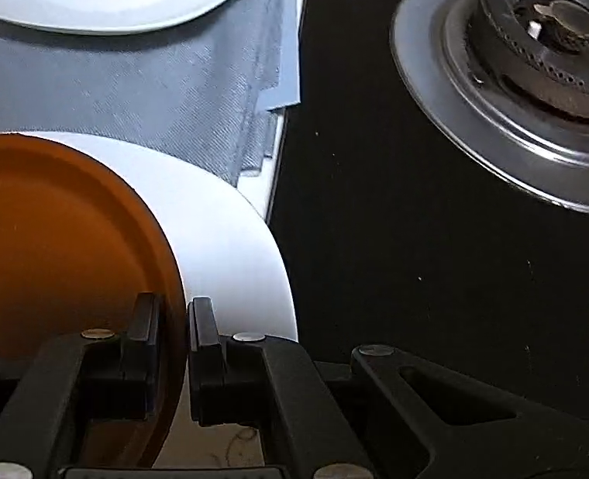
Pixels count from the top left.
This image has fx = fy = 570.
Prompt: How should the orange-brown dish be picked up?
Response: Grip it firmly but gently by the rim and lift it slowly, keeping it level.

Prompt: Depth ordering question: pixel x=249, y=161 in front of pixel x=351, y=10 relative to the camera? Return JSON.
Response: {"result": true}

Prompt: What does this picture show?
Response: A black gripper is closing around the rim of an orange-brown dish over a white one, with a gas burner on a black surface to the right and a grey cloth behind.

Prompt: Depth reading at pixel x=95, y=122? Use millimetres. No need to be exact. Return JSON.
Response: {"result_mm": 266}

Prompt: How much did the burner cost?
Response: The photo can't tell me that.

